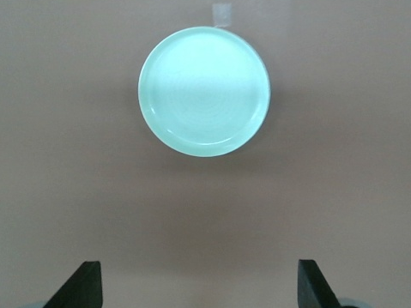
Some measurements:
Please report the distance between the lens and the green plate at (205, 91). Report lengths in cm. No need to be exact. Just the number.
48
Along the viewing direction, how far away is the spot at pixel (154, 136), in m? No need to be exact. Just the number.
0.51
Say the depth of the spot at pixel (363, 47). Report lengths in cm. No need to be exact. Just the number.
45
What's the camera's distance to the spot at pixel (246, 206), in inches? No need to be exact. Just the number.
21
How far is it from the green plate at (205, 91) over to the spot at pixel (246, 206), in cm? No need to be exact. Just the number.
19
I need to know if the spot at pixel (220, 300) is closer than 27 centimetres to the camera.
No
